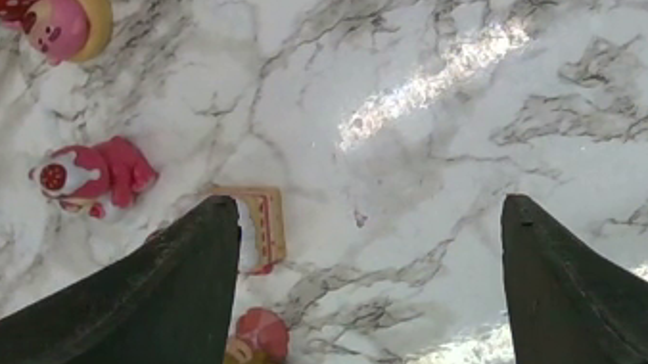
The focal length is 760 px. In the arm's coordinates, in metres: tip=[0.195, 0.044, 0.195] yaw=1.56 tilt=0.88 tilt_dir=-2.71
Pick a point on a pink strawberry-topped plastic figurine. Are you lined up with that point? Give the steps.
Pink strawberry-topped plastic figurine: pixel (96, 179)
Going straight down, the gripper lands at: (586, 120)
Gap right in the picture ≈ -0.242 m
Gap up in the picture ≈ -0.036 m
Picture right, in the arm's axes = (cos(yaw), sin(yaw)) = (cos(1.56), sin(1.56)) = (0.011, 1.000)
Picture up, in the arm's axes = (-sin(yaw), cos(yaw)) = (-1.000, 0.011)
Move = gap right × picture right + gap up × picture up = -0.242 × (0.011, 1.000) + (-0.036) × (-1.000, 0.011) = (0.033, -0.242) m
New position = tip + move = (0.195, 0.044) + (0.033, -0.242) = (0.228, -0.198) m
Distance to move = √(0.033² + (-0.242)²) = 0.244 m
Lined up (within 0.02 m)? 0.244 ≥ 0.02, so no
